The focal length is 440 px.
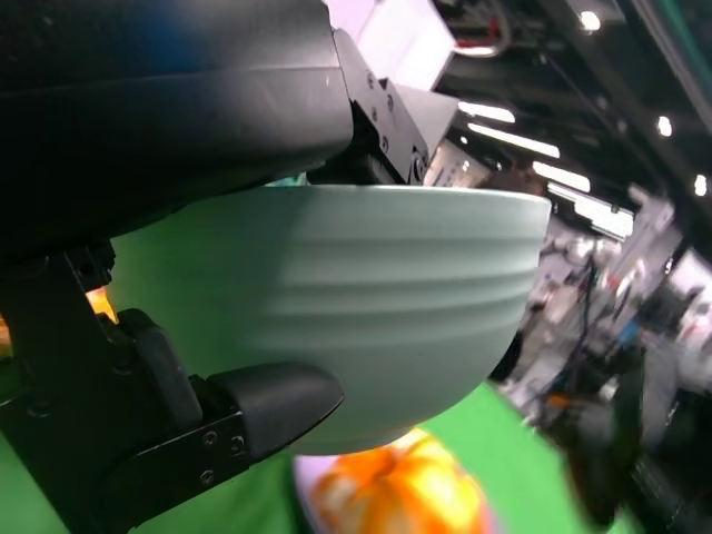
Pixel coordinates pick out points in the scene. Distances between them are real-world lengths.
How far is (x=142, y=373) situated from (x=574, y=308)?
288.7 centimetres

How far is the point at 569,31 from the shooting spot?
3.728 meters

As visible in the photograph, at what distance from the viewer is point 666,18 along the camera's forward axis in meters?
3.097

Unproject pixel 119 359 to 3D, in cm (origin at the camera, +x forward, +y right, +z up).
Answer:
(6.4, -3.6, -1.3)

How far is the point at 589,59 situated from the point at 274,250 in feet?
15.508

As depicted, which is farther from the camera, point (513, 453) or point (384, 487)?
point (513, 453)

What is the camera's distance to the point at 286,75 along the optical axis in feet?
0.203

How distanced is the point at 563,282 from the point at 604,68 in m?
2.455

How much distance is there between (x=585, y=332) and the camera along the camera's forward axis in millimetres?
2612

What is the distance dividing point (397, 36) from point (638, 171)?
3.906m

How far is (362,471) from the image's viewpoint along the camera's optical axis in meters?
0.323

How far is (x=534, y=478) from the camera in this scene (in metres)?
0.547

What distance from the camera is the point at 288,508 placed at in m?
0.319

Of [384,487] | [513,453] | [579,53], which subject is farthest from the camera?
[579,53]

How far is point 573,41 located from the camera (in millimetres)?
3806

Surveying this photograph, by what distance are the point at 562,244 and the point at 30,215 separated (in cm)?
282.4

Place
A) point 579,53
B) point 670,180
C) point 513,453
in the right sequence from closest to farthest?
point 513,453, point 579,53, point 670,180

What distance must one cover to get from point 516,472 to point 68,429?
1.896 feet

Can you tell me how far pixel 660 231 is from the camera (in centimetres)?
243.5

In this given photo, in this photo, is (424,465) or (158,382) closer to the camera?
(158,382)

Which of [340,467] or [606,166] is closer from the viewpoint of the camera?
[340,467]

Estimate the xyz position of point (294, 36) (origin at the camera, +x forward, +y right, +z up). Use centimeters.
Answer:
(6.4, -1.0, 3.4)

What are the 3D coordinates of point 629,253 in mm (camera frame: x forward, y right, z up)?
(2482, 1522, 88)
